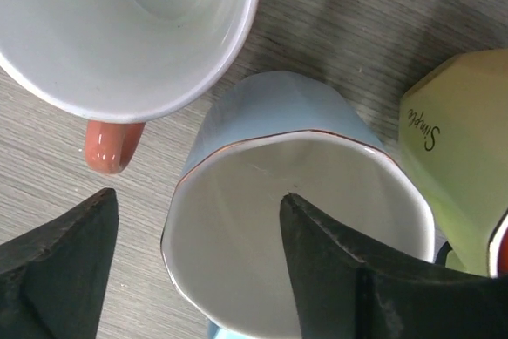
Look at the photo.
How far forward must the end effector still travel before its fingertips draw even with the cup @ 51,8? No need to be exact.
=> About 3 centimeters
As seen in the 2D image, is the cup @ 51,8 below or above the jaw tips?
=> Above
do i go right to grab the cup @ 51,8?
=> No
